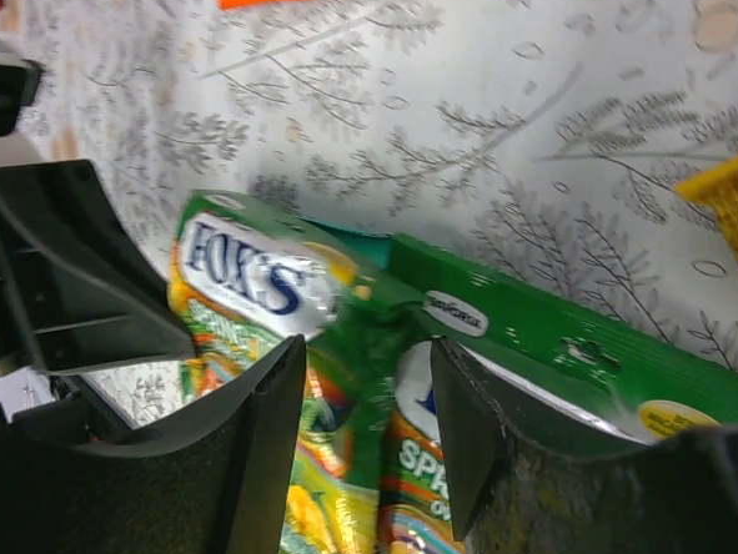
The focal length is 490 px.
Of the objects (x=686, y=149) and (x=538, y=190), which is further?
(x=538, y=190)

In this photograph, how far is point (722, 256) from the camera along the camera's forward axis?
12.9cm

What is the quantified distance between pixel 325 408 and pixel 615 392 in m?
0.09

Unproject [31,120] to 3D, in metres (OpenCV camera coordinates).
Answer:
(-0.353, -0.164, 0.511)

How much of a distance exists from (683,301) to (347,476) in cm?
11.4

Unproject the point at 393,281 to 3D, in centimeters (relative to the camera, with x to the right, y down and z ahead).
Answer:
(0.9, 0.2, 16.8)

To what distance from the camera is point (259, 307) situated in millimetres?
171

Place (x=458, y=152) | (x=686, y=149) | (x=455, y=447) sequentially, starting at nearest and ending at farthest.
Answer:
(x=455, y=447) < (x=686, y=149) < (x=458, y=152)

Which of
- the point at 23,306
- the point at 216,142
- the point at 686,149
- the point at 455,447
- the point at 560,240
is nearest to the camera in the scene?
the point at 455,447

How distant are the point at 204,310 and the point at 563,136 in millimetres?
149

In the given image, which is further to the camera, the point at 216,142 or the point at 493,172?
the point at 216,142

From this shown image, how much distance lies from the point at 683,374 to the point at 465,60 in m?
0.12

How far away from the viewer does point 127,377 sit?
1.429ft

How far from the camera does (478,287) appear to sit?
0.16 meters

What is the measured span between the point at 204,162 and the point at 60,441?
1.152 ft

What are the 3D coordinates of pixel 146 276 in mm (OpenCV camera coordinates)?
(-110, 0, 240)

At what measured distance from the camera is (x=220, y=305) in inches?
7.40

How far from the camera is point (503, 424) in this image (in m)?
0.08

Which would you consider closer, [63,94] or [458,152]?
[458,152]

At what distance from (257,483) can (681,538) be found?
0.226ft

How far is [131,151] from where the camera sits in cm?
36.1

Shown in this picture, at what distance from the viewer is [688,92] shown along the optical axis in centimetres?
13.0

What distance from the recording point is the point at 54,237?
0.23 m
